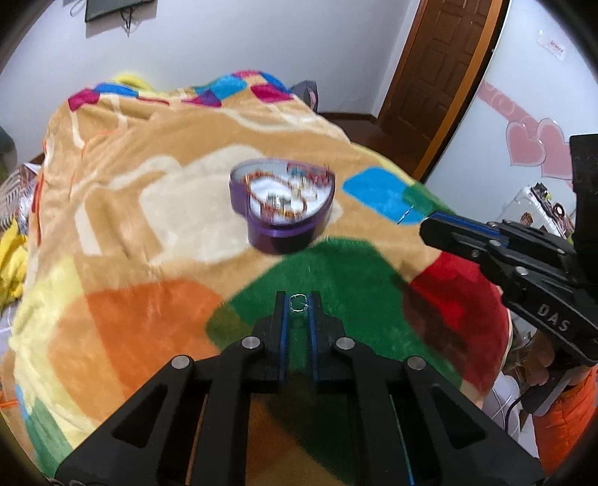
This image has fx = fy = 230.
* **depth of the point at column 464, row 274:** 0.19 m
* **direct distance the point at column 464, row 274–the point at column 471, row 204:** 1.02 m
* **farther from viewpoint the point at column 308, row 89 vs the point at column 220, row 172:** The point at column 308, row 89
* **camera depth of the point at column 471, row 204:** 0.91 m
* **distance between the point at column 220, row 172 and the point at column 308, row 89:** 1.33 m
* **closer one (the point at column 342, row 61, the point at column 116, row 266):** The point at column 116, row 266
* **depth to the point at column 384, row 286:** 0.18 m
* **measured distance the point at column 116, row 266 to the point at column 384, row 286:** 0.21 m
